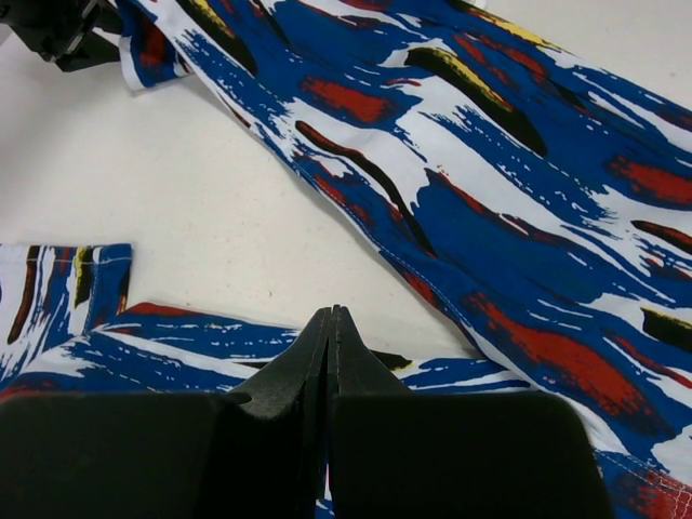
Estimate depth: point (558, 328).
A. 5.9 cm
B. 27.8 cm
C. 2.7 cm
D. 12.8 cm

B. 27.8 cm

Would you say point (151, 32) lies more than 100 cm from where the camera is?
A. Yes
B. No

B. No

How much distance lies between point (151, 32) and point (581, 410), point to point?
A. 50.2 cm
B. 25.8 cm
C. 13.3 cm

A. 50.2 cm

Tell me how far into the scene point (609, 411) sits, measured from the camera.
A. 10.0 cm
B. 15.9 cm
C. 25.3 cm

C. 25.3 cm

